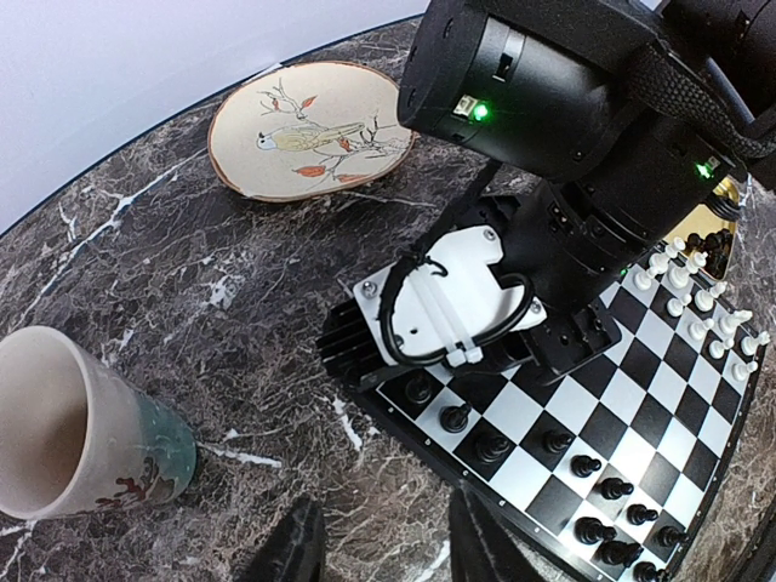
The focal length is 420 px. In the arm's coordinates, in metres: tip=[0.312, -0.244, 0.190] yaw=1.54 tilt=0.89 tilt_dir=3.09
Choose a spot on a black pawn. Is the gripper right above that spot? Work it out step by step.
Black pawn: pixel (583, 466)
Going straight down, the gripper lands at: (380, 499)
Error right in the picture: about 0.133 m
Error up in the picture: about 0.010 m
Picture right, in the arm's axes = (cos(yaw), sin(yaw)) = (cos(1.54), sin(1.54)) = (0.031, 1.000)
Picture up, in the arm's axes = (-sin(yaw), cos(yaw)) = (-1.000, 0.031)
Move = error right * picture right + error up * picture up = 0.133 * (0.031, 1.000) + 0.010 * (-1.000, 0.031) = (-0.006, 0.133) m
Goal = tip + move = (0.312, -0.244) + (-0.006, 0.133) = (0.306, -0.111) m
Distance to move = sqrt((-0.006)^2 + 0.133^2) = 0.133 m
Lined up (within 0.02 m)? 0.133 >= 0.02, so no
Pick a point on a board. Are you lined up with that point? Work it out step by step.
Board: pixel (656, 409)
Going straight down, the gripper lands at: (380, 499)
Error right in the picture: about 0.208 m
Error up in the picture: about 0.042 m
Picture right, in the arm's axes = (cos(yaw), sin(yaw)) = (cos(1.54), sin(1.54)) = (0.031, 1.000)
Picture up, in the arm's axes = (-sin(yaw), cos(yaw)) = (-1.000, 0.031)
Move = error right * picture right + error up * picture up = 0.208 * (0.031, 1.000) + 0.042 * (-1.000, 0.031) = (-0.036, 0.209) m
Goal = tip + move = (0.312, -0.244) + (-0.036, 0.209) = (0.276, -0.035) m
Distance to move = sqrt((-0.036)^2 + 0.209^2) = 0.212 m
Lined up (within 0.02 m)? 0.212 >= 0.02, so no
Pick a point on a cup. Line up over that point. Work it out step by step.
Cup: pixel (87, 445)
Going straight down, the gripper lands at: (380, 499)
Error right in the picture: about -0.119 m
Error up in the picture: about 0.013 m
Picture right, in the arm's axes = (cos(yaw), sin(yaw)) = (cos(1.54), sin(1.54)) = (0.031, 1.000)
Picture up, in the arm's axes = (-sin(yaw), cos(yaw)) = (-1.000, 0.031)
Move = error right * picture right + error up * picture up = -0.119 * (0.031, 1.000) + 0.013 * (-1.000, 0.031) = (-0.017, -0.119) m
Goal = tip + move = (0.312, -0.244) + (-0.017, -0.119) = (0.295, -0.363) m
Distance to move = sqrt((-0.017)^2 + (-0.119)^2) = 0.120 m
Lined up before moving (within 0.02 m)? 0.120 >= 0.02, so no
